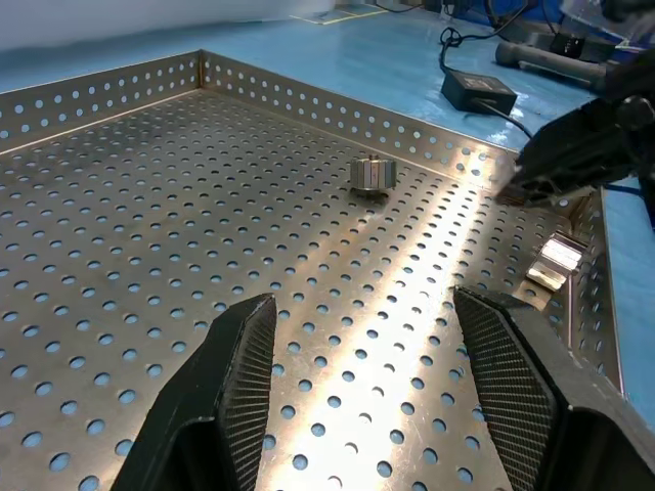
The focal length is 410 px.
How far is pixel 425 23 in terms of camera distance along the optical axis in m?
1.09

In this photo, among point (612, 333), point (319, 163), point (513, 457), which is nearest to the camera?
point (513, 457)

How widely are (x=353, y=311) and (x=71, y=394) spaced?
13.7 centimetres

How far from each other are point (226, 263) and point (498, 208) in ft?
0.76

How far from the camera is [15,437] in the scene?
0.15m

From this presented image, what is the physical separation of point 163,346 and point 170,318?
17 mm

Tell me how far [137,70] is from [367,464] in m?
0.40

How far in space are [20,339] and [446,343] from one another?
8.20 inches

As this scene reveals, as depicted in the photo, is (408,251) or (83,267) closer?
(83,267)

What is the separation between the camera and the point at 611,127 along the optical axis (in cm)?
20.9

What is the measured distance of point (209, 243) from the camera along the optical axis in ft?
0.83

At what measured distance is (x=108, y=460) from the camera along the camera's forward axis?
0.15 m

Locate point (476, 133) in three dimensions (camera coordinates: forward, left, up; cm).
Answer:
(47.8, -17.5, 14.0)

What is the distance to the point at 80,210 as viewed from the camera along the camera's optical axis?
26.1cm

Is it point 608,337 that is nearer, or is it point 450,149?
point 608,337

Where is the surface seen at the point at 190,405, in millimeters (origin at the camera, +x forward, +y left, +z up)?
(64, 22, -25)

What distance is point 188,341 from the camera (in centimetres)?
19.4

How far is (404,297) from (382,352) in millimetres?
46

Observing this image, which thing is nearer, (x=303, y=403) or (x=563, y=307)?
(x=303, y=403)

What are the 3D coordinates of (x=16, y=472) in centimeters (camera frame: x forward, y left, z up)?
(14.1, 11.1, -7.8)

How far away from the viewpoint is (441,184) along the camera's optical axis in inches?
14.11

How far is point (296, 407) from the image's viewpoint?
0.18 meters

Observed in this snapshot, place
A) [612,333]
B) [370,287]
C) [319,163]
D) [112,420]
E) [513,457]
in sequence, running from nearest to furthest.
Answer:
[513,457], [112,420], [612,333], [370,287], [319,163]
